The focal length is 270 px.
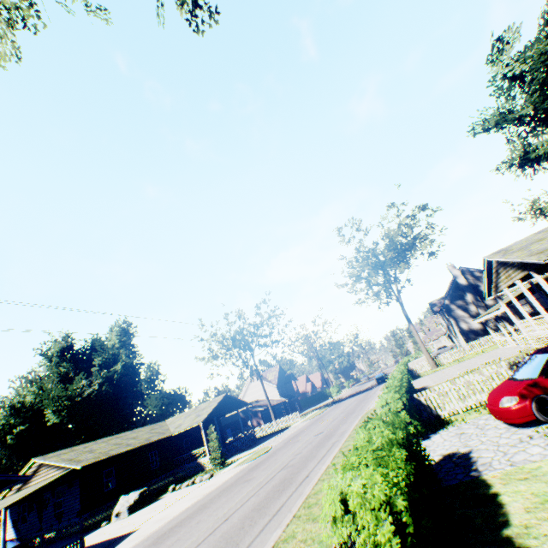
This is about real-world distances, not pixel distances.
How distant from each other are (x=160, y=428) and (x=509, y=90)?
225 ft

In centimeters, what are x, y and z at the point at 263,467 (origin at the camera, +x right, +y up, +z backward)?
(-70, -1257, -1784)

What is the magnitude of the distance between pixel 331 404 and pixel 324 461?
3440 centimetres

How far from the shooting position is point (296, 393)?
2662 inches

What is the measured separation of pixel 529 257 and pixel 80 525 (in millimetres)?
35912

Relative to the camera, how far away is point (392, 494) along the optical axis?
3609 mm

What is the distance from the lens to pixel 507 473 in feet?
20.1

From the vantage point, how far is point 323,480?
10281mm

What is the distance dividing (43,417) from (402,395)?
5535 cm

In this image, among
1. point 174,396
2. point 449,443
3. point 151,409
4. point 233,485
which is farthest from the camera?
point 174,396

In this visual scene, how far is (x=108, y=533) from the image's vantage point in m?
17.4

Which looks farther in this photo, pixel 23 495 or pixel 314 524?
pixel 23 495

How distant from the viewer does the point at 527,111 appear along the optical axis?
3962 cm

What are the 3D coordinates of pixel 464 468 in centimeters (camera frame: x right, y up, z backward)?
(495, -506, -712)

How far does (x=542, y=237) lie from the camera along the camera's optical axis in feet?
53.7

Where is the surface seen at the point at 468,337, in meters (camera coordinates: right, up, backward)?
(28.50, -9.33, -40.09)

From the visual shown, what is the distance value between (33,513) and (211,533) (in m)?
25.9

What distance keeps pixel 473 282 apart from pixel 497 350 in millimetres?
17183

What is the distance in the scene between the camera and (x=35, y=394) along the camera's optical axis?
4306 cm

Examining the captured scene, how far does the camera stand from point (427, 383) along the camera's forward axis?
25016 mm

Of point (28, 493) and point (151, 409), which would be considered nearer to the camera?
point (28, 493)

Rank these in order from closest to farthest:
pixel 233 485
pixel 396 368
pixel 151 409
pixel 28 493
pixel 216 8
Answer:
pixel 216 8 < pixel 233 485 < pixel 28 493 < pixel 396 368 < pixel 151 409

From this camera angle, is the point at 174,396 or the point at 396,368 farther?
the point at 174,396
